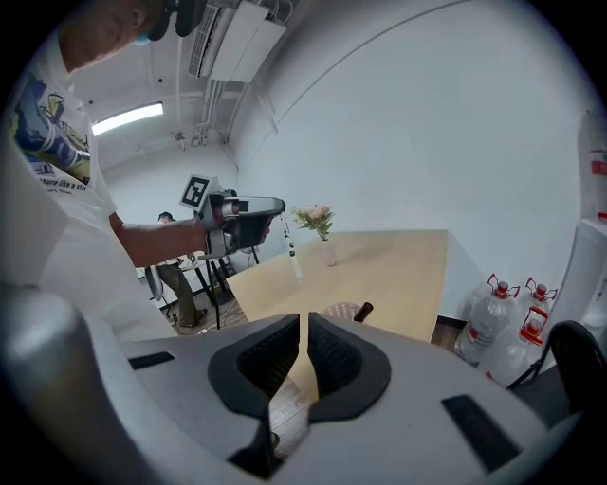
holder pixel:
[340, 312]
